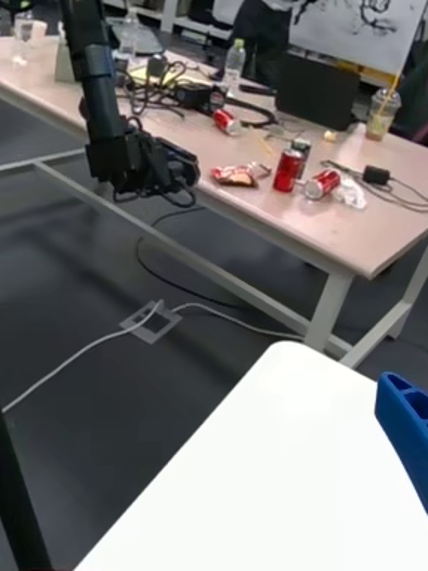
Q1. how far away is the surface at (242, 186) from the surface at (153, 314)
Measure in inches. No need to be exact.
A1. 33 inches.

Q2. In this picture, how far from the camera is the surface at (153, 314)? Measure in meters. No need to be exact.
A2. 2.15 meters.

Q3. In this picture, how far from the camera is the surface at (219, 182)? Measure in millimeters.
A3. 1442 millimeters.

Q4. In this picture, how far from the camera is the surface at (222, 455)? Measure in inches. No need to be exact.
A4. 24 inches.

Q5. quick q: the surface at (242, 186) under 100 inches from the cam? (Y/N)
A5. Y.

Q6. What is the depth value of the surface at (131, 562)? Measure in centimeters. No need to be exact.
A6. 49 centimeters.

